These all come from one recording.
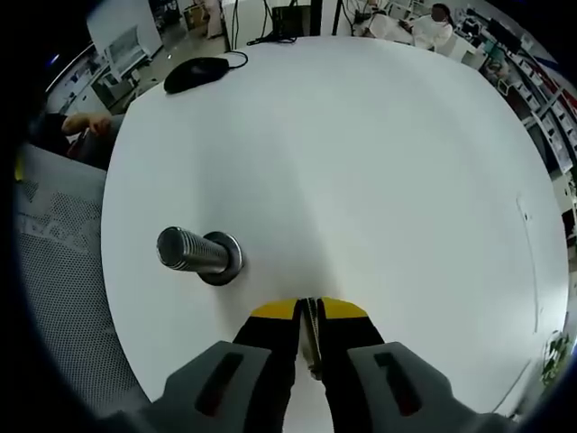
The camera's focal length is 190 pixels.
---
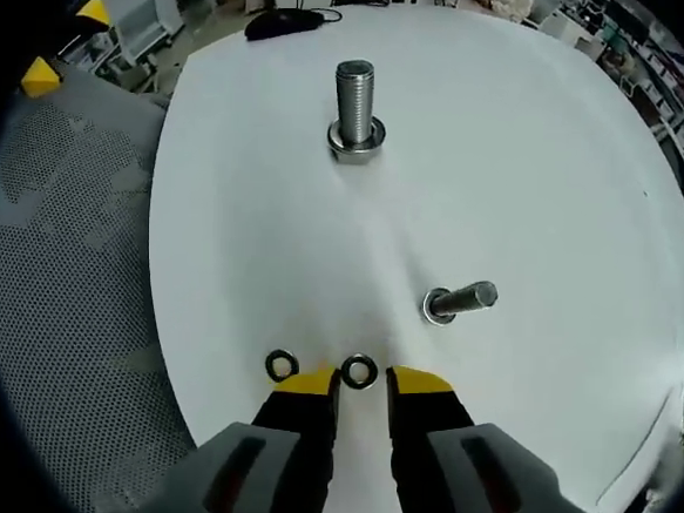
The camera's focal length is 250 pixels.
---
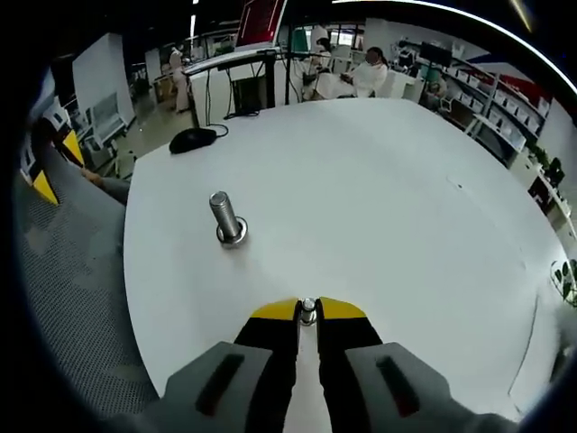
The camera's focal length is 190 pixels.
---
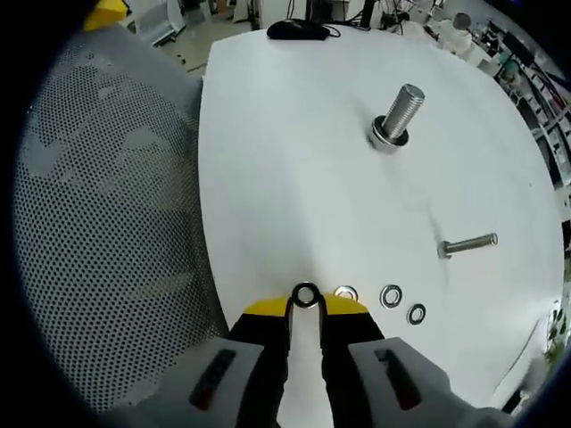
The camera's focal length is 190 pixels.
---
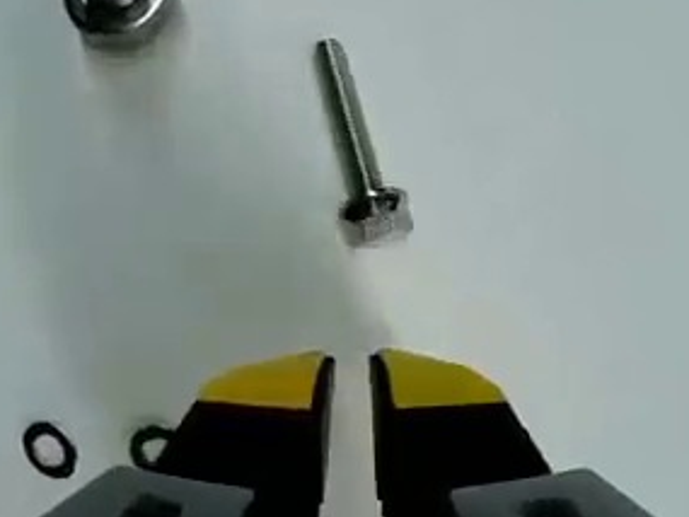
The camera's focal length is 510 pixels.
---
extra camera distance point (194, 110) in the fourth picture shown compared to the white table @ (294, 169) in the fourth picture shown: 0.033 metres
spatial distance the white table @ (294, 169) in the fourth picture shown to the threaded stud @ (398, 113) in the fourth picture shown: 0.096 metres
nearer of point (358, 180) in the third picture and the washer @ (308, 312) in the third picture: the washer @ (308, 312) in the third picture
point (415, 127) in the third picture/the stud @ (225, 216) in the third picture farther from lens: point (415, 127) in the third picture
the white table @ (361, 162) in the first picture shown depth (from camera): 0.157 metres
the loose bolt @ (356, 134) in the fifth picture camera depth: 0.143 metres
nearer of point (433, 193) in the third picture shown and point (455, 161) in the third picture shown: point (433, 193) in the third picture shown
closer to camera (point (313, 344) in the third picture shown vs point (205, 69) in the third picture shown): point (313, 344) in the third picture shown
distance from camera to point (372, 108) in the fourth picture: 0.172 metres
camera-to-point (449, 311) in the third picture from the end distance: 0.152 metres
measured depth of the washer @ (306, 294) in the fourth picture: 0.123 metres
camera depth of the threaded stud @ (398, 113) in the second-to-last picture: 0.116 metres
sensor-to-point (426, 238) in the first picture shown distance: 0.136 metres
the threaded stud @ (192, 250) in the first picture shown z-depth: 0.072 metres
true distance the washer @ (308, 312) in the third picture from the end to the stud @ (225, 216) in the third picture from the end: 0.113 metres
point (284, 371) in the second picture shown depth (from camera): 0.123 metres
